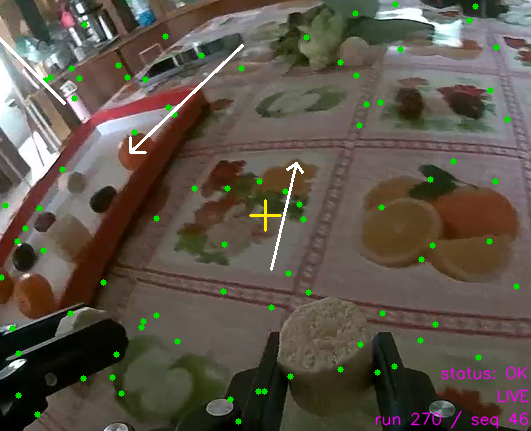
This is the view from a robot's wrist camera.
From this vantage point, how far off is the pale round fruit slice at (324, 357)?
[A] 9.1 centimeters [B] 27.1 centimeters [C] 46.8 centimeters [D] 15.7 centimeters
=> [A] 9.1 centimeters
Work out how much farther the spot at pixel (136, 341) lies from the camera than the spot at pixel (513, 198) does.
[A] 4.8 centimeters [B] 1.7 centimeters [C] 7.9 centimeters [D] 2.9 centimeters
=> [D] 2.9 centimeters
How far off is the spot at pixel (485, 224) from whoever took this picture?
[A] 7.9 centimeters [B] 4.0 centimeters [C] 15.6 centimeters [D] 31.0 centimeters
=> [C] 15.6 centimeters
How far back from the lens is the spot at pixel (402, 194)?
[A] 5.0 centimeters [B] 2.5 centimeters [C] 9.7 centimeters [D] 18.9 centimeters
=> [D] 18.9 centimeters
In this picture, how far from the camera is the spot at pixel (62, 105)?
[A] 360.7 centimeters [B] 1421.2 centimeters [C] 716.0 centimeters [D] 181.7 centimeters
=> [D] 181.7 centimeters
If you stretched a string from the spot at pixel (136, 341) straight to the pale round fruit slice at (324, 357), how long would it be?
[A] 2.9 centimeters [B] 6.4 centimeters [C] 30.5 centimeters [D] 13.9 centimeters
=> [D] 13.9 centimeters
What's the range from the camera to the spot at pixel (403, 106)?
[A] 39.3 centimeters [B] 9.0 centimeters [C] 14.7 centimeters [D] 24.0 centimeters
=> [D] 24.0 centimeters
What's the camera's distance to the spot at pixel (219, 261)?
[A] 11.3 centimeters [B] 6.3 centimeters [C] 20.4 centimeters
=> [C] 20.4 centimeters
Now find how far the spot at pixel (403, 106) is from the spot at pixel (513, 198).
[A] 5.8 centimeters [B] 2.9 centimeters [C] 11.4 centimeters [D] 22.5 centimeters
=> [C] 11.4 centimeters
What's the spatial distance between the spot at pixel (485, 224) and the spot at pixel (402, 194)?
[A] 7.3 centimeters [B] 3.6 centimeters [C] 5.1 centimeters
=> [C] 5.1 centimeters
